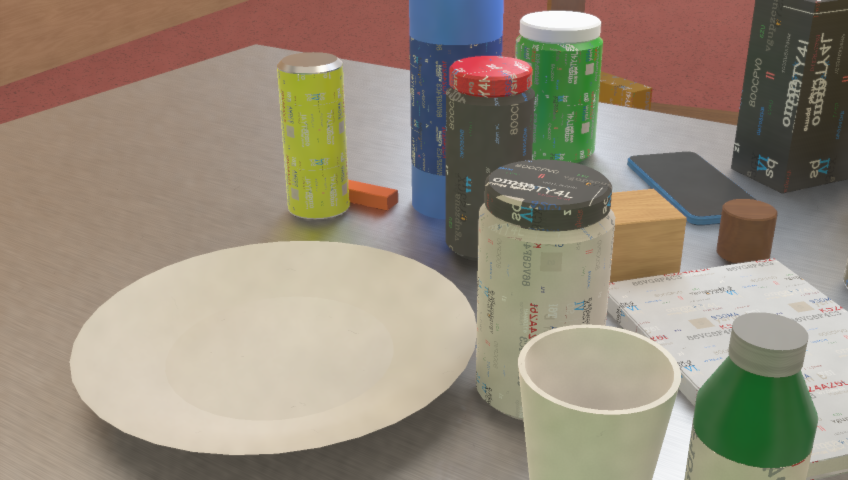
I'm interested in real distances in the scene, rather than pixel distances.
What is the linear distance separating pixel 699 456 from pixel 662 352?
2.04 inches

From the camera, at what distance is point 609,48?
3.857 meters

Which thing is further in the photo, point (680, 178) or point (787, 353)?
point (680, 178)

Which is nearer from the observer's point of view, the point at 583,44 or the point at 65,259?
the point at 65,259

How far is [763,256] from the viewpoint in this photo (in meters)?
0.709

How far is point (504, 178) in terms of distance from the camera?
509 mm

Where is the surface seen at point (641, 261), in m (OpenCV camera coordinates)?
(0.157, 0.015, 0.670)

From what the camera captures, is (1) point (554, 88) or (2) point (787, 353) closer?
(2) point (787, 353)

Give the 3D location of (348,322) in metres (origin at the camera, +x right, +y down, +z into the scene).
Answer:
(-0.051, 0.056, 0.632)

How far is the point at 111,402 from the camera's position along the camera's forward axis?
1.730 feet

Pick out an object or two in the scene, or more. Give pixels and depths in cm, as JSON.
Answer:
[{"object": "bottle", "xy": [755, 406], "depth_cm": 38.2}, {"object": "jar", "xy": [538, 264], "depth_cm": 48.7}]

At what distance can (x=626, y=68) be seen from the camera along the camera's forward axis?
358.1cm

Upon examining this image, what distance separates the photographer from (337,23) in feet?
14.138

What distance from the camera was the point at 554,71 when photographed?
85.7 cm

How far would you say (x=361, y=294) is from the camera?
660 millimetres

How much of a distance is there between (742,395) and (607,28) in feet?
13.079

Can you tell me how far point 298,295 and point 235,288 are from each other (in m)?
0.046

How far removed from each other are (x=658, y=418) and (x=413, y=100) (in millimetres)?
427
